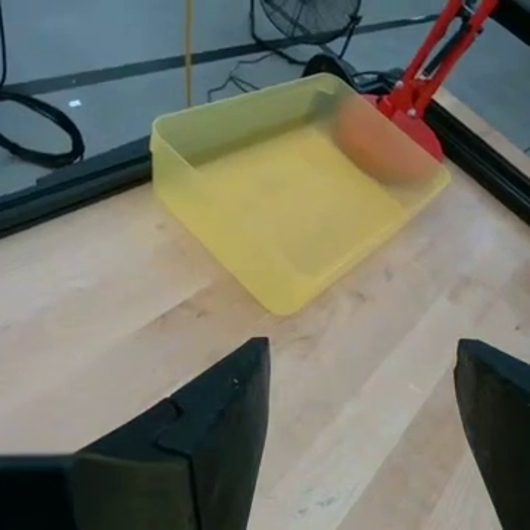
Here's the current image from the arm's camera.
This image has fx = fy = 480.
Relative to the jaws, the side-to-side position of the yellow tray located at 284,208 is 1.7 inches left.
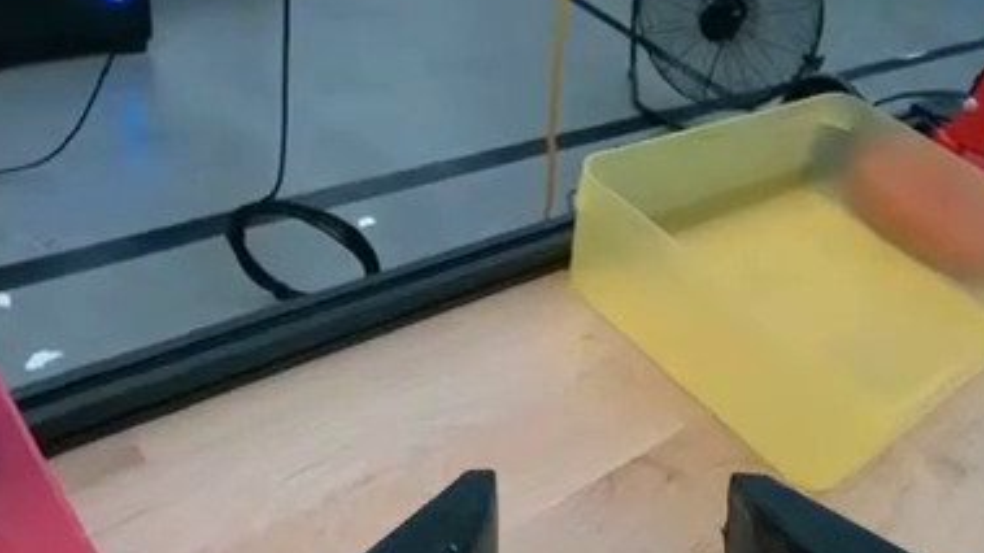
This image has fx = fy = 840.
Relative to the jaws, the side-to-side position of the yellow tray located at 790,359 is 3.8 inches right.
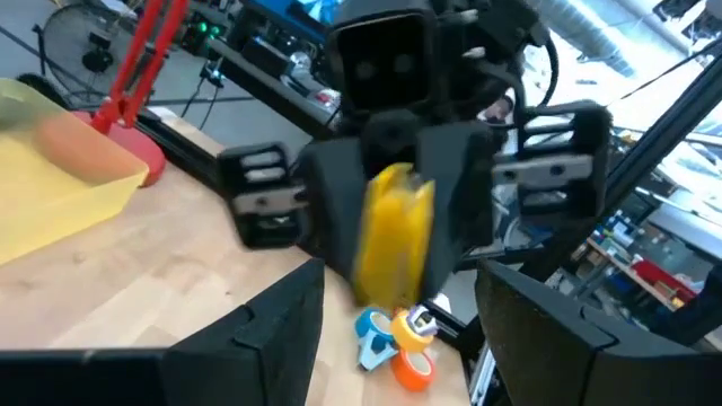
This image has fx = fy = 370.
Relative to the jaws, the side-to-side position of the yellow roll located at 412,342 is 2.3 inches right.
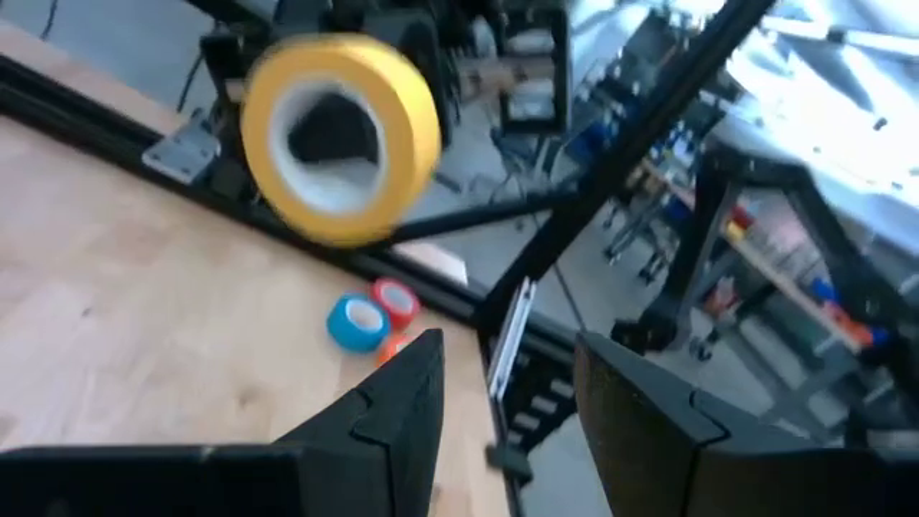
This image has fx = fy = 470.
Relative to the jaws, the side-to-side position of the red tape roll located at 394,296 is 3.7 inches left.
